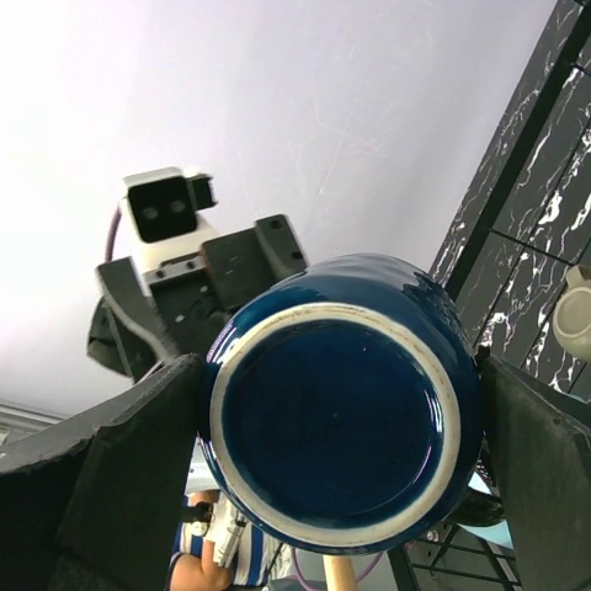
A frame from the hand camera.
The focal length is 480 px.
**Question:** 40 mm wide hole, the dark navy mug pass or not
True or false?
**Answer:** False

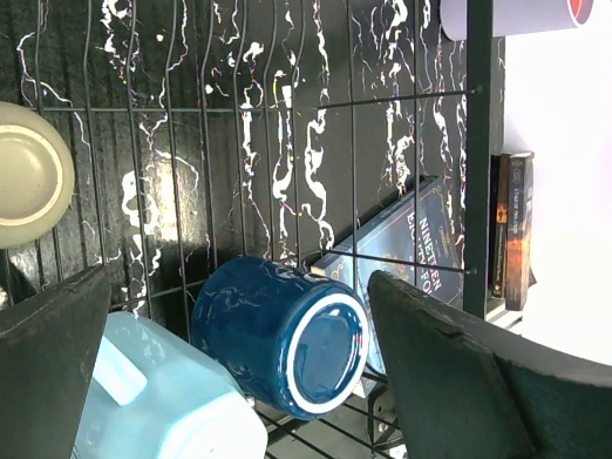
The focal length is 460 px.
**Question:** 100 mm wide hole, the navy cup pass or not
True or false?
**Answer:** True

